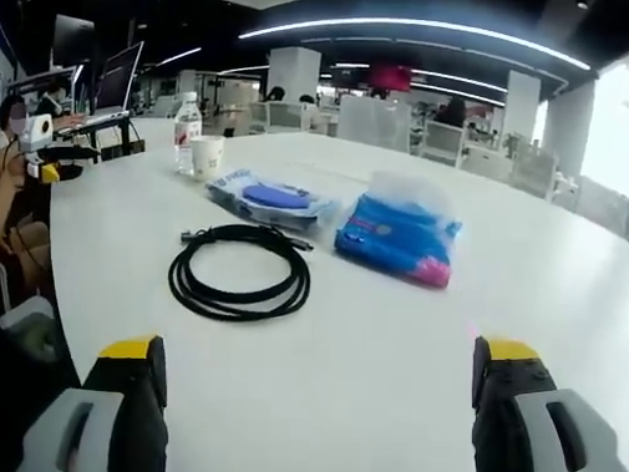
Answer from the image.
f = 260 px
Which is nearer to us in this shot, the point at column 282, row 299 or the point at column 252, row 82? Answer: The point at column 282, row 299.
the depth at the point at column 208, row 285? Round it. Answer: 23 centimeters.
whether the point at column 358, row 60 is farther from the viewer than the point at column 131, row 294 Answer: Yes.
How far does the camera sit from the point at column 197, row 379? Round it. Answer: 15 centimeters.
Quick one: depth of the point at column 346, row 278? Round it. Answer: 26 centimeters.
